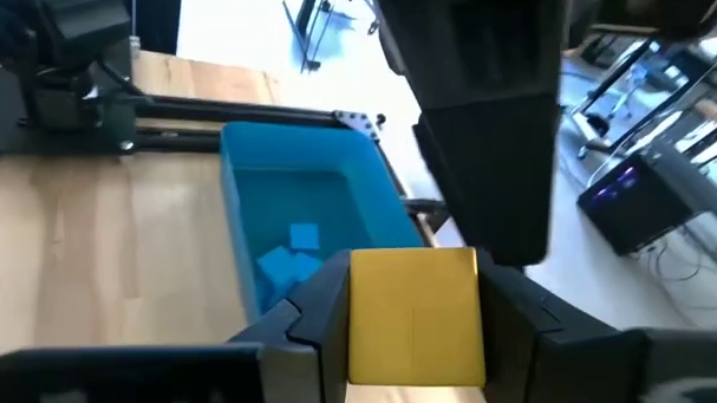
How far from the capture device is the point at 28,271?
0.310m

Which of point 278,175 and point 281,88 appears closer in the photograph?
point 278,175

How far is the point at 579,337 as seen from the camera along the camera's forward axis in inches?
2.34

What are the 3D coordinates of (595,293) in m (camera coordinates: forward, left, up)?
(2.005, -1.267, -0.491)

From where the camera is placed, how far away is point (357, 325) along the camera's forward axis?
0.281 feet

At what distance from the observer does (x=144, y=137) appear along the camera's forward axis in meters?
0.419

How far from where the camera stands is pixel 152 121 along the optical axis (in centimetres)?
44.7

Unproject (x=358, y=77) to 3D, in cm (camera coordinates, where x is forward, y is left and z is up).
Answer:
(254.5, -0.3, 82.3)

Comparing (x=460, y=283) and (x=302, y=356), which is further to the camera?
(x=460, y=283)

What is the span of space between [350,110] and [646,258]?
8.892 ft

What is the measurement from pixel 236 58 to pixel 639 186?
2437 mm

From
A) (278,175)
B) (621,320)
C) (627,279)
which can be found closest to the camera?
(278,175)

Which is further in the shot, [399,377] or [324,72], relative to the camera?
[324,72]

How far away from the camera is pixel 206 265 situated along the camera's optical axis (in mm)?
373

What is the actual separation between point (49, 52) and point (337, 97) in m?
0.394

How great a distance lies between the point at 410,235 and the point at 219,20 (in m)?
2.311

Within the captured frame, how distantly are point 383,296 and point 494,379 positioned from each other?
1.12 inches

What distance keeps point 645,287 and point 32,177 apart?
280.5 cm

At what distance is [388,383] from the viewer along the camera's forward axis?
0.082m

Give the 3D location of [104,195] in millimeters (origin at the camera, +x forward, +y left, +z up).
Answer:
(375, 245, 6)

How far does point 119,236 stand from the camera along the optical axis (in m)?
0.356

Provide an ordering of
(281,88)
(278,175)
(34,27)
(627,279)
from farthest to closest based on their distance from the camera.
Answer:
(627,279) → (281,88) → (278,175) → (34,27)

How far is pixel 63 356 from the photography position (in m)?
0.037
